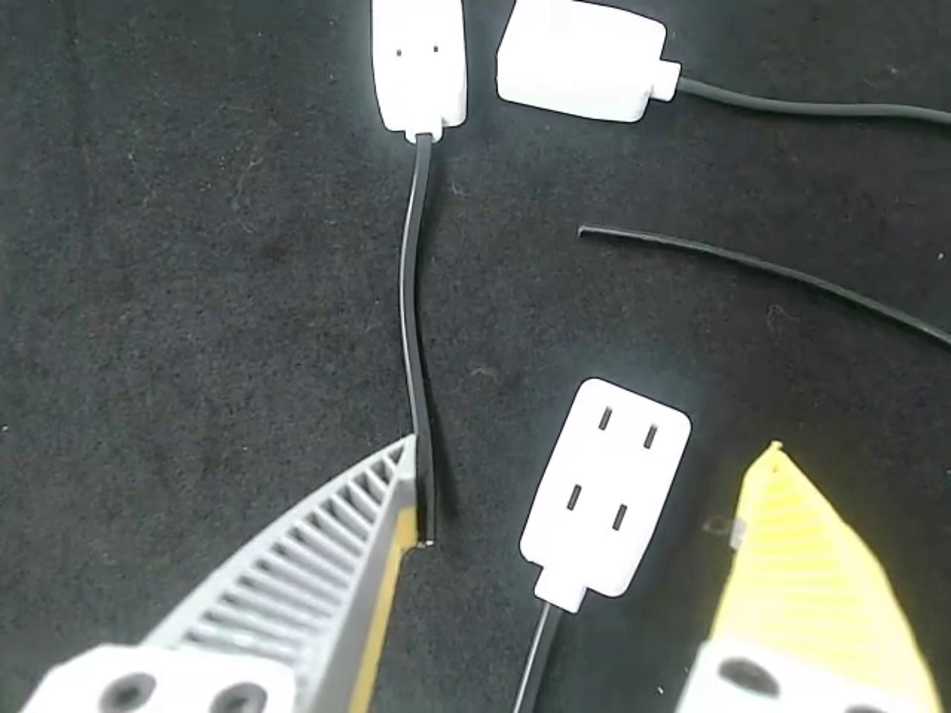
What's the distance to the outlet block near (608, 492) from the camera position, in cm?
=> 16.3 cm
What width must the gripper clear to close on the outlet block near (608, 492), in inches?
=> 1.1 in
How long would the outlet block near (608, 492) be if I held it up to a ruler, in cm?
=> 5.5 cm
